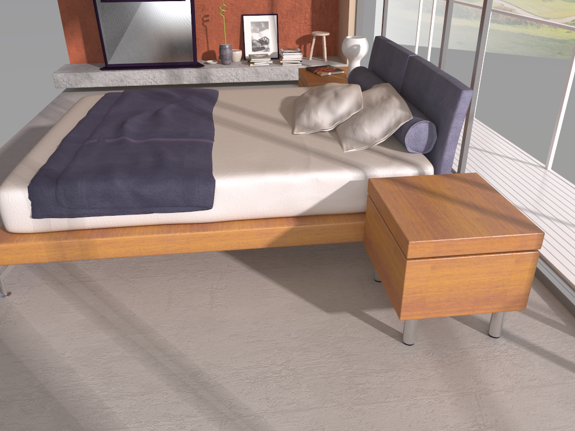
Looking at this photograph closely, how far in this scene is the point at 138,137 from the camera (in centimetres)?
302

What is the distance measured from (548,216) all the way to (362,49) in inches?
79.2

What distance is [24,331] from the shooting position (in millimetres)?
2407

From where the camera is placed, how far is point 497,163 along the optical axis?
13.1ft

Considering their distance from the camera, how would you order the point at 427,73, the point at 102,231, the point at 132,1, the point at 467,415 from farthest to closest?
the point at 132,1, the point at 427,73, the point at 102,231, the point at 467,415

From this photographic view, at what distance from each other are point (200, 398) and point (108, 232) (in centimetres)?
102

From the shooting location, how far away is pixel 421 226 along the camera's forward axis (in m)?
2.10

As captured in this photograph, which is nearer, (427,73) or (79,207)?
(79,207)

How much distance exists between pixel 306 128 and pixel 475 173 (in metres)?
1.07

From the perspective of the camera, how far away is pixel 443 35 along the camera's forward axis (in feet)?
12.3

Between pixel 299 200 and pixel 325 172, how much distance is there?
0.65ft

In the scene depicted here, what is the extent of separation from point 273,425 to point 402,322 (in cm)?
83

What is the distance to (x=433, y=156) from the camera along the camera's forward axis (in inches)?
112

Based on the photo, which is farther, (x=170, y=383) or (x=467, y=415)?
(x=170, y=383)

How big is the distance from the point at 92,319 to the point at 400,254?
149 cm

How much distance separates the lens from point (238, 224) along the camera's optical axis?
2672 millimetres

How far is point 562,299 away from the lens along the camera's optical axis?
2.53 metres

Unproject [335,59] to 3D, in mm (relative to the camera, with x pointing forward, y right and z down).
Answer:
(6735, 631, -2044)

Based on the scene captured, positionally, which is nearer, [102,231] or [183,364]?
[183,364]

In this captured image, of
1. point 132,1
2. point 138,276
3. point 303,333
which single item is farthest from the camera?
point 132,1

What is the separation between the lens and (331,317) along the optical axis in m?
2.48

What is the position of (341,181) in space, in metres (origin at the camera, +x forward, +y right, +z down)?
(2.63, 0.28, -0.18)

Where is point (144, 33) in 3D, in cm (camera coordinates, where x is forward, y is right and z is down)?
(612, -169, -216)
